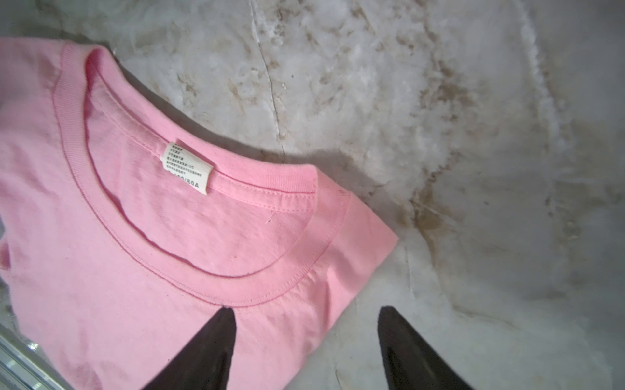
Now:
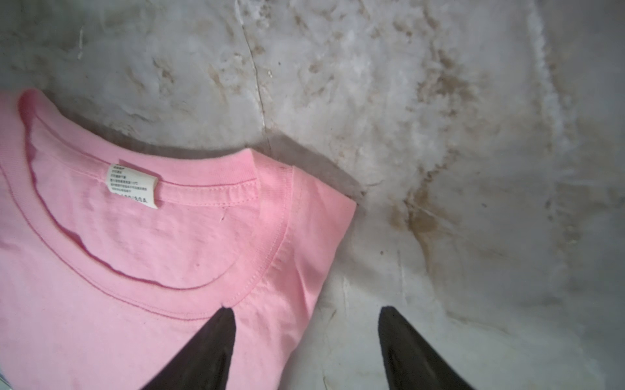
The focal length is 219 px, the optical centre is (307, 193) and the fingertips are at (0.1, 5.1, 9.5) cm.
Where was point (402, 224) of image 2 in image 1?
[409, 222]
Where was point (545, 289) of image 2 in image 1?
[548, 283]
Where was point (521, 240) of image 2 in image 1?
[523, 236]
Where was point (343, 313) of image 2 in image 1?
[353, 308]
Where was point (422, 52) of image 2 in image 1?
[423, 63]
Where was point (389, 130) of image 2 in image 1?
[394, 134]
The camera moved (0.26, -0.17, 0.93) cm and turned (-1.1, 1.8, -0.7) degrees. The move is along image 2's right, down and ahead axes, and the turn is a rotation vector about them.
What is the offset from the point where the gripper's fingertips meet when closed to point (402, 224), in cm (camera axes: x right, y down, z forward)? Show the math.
Match in image 1: (409, 222)
Lens distortion: small
Corrected for the turn = (409, 222) rotated by (1.1, -1.8, 0.7) degrees = (400, 219)
Disparity in y = 219 − 224 = -5 px, too small to triangulate
Depth by eye ≈ 11.3 cm
Right of the camera = (x − centre x) × depth ÷ focal length = (402 − 307) × 11.3 ÷ 219 = 4.9 cm
Down from the camera = (y − centre y) × depth ÷ focal length = (224 − 193) × 11.3 ÷ 219 = 1.6 cm
Offset = (right, down, depth) − fingertips = (4.9, 1.6, 11.3) − (0.1, 5.1, 9.5) = (4.8, -3.5, 1.8) cm
Between the fingers? no
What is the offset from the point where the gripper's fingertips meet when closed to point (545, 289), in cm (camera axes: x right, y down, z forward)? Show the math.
Match in image 1: (548, 283)
Lens distortion: small
Corrected for the turn = (548, 283) rotated by (1.1, -1.8, 0.7) degrees = (531, 278)
Disparity in x = 531 − 545 = -14 px
Pixels from centre = 531 − 307 = 224 px
Depth = (focal length × move right − pixels from centre × move ahead) ÷ disparity = (219 × 0.26 − 224 × 0.93) ÷ (-14) = (56.94 − 208.32) ÷ (-14) = -151.38 ÷ (-14) = 10.8 cm
Right of the camera ≈ 11.8 cm
Down from the camera ≈ 4.4 cm
Offset = (right, down, depth) − fingertips = (11.8, 4.4, 10.8) − (0.1, 5.1, 9.5) = (11.7, -0.7, 1.3) cm
Between the fingers? no
